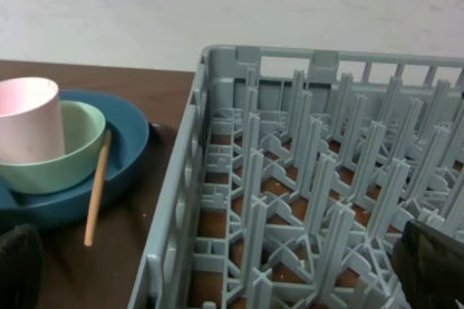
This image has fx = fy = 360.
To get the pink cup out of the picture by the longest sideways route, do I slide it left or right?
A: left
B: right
B: right
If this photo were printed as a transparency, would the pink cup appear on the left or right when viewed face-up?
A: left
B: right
A: left
